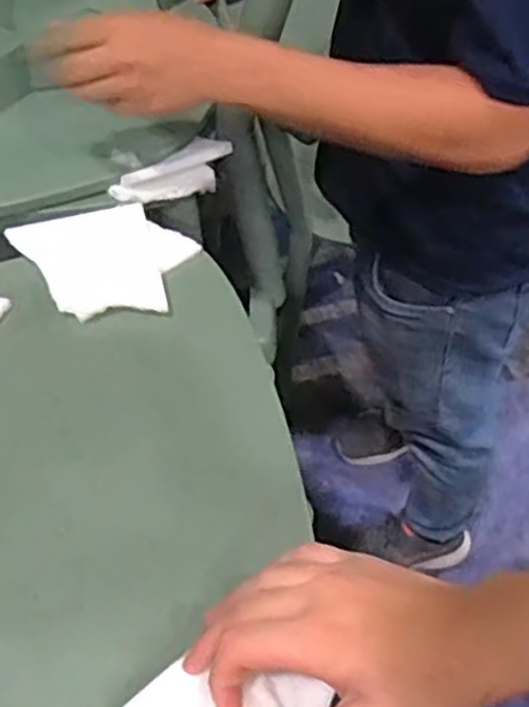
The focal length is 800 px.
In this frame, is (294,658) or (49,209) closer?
(294,658)

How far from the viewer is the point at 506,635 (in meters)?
0.396

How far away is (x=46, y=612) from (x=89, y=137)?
43.0cm

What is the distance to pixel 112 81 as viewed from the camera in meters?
0.577

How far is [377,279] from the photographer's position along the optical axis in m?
0.947

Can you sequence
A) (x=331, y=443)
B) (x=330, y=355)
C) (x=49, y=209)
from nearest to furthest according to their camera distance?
(x=49, y=209), (x=331, y=443), (x=330, y=355)

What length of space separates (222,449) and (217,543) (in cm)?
7.3

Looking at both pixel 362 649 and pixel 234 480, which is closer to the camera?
pixel 362 649

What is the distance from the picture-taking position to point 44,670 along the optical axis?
48.4 centimetres

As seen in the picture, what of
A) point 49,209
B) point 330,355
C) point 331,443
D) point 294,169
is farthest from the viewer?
point 330,355

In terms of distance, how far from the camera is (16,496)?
21.97 inches

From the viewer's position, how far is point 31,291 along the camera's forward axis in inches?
25.42

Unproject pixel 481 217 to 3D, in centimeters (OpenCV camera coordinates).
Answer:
(22.8, -14.3, 84.1)

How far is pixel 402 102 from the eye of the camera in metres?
0.598

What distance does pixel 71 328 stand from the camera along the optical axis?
2.081 feet

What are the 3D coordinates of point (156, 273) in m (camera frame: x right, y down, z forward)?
(-0.088, -0.066, 0.649)

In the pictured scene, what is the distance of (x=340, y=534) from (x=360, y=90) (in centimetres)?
105.6

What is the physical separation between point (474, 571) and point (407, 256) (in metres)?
0.826

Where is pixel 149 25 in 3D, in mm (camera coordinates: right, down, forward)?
(-85, -242, 579)

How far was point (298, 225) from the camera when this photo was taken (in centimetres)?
139.4

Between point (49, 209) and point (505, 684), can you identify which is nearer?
point (505, 684)

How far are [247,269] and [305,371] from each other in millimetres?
846

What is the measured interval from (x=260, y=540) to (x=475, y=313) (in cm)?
48.0
